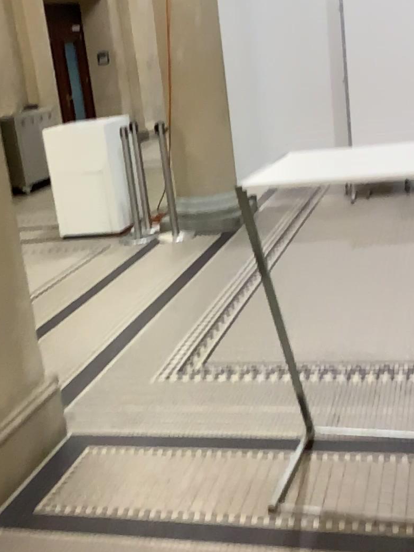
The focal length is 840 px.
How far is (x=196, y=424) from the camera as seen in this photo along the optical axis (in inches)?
139

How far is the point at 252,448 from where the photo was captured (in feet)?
10.7

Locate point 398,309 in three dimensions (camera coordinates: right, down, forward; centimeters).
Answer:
(102, 18, 455)

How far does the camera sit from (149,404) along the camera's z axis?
3771 millimetres

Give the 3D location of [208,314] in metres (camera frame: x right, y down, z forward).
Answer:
(0.01, 0.22, 4.86)

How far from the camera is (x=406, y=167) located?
2.54 metres

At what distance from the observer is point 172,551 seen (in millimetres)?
2643

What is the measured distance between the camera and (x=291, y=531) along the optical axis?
268cm

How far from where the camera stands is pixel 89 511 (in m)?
2.93

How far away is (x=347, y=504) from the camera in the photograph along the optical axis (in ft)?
9.15

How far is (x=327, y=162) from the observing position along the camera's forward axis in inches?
108

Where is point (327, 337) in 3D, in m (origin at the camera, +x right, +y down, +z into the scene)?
(0.61, 0.31, 4.30)
